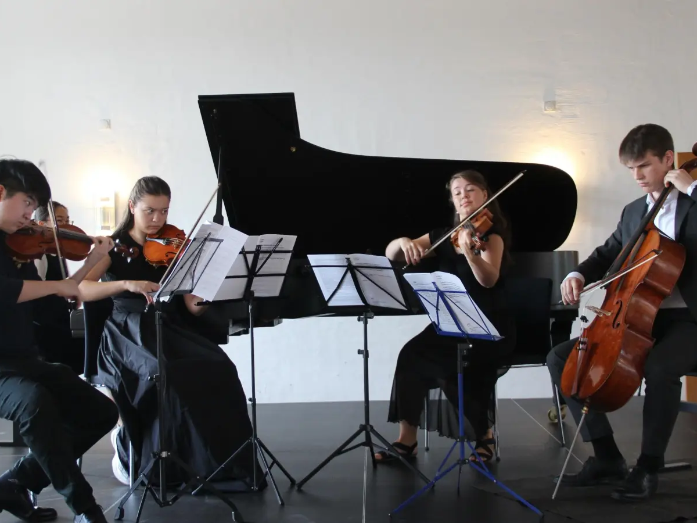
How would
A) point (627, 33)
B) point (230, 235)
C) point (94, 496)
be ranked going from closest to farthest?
1. point (230, 235)
2. point (94, 496)
3. point (627, 33)

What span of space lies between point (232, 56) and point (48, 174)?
5.33ft

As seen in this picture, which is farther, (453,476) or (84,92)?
(84,92)

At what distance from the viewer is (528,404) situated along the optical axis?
4570mm

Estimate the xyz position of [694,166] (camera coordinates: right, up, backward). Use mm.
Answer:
(1184, 325, -2353)

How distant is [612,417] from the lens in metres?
4.04

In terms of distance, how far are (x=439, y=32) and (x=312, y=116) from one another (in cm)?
111

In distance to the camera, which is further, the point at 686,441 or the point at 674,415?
the point at 686,441

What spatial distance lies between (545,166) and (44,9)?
12.9 ft

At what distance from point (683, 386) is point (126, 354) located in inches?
158

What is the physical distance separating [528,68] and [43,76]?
3.61 metres

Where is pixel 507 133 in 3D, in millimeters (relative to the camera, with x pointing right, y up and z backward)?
(1147, 923, -4916)

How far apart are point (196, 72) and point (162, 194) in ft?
8.99

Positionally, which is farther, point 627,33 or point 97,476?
point 627,33

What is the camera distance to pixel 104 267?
2.46 m

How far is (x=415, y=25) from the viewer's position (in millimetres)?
4953

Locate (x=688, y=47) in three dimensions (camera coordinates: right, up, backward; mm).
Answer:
(2392, 1504, -4836)

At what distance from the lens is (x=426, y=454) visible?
9.97ft

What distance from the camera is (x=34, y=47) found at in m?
4.99

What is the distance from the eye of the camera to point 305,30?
4.98 metres

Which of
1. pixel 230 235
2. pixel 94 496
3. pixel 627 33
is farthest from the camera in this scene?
pixel 627 33

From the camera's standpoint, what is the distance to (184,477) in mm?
2468

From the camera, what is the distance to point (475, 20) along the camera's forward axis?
4.94 meters
